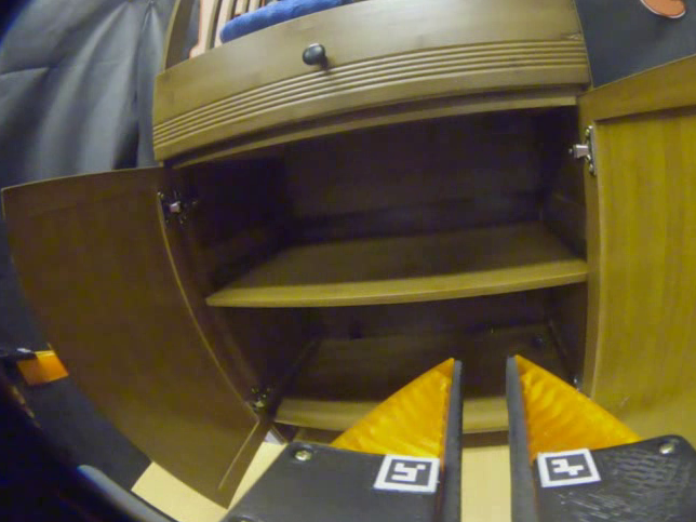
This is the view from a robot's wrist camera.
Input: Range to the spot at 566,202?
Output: 0.407 meters.
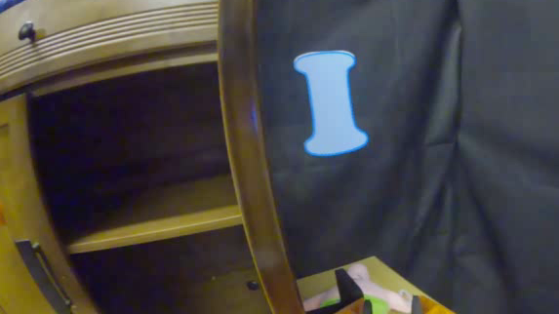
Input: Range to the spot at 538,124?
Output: 0.601 meters.
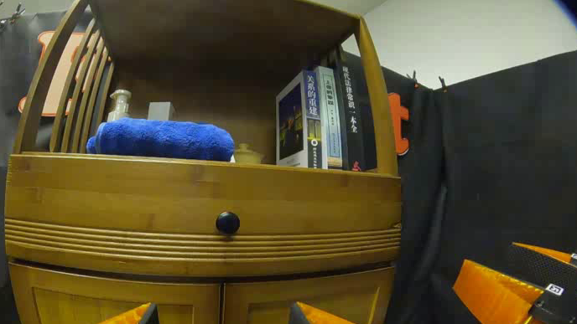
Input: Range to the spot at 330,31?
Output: 0.527 meters.
